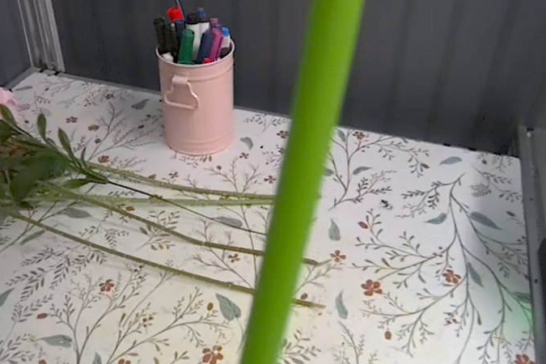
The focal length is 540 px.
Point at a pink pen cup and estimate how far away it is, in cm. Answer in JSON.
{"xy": [195, 86], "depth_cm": 62.7}
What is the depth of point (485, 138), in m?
0.730
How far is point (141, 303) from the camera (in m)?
0.506
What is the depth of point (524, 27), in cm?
63.8
